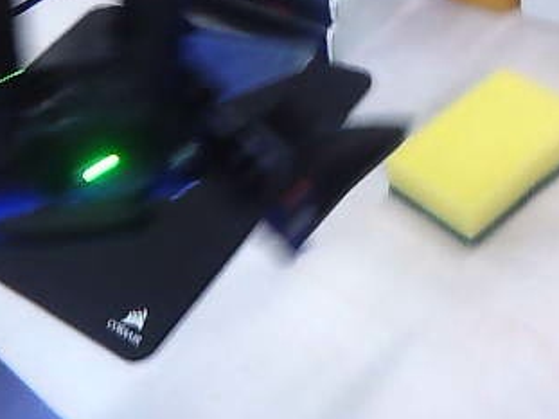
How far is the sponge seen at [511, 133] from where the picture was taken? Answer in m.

0.473 meters

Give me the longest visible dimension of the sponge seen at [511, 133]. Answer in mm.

106 millimeters

